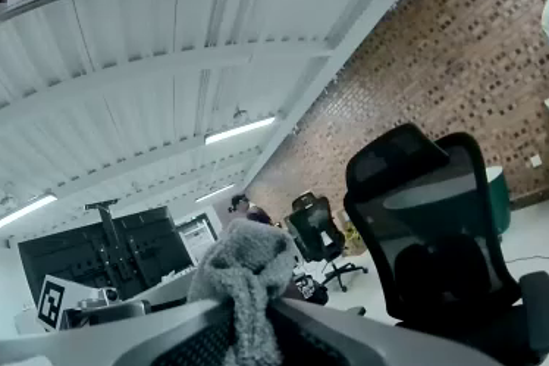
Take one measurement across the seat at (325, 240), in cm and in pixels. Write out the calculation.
Actual size ~ 53.0 cm
Edges: (303, 254), (341, 232)
Size in the image = sqrt((341 - 303)**2 + (254 - 232)**2) = 44 px
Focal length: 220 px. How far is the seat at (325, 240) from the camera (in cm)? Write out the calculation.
Distance = focal length * actual size / size in the image = 220 * 53.0 / 44 = 265.0 cm
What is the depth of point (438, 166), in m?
0.557
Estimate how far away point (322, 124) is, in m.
3.366
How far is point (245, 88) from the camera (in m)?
2.913
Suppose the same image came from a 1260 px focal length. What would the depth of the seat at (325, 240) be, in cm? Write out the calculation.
Distance = focal length * actual size / size in the image = 1260 * 53.0 / 44 = 1517.7 cm
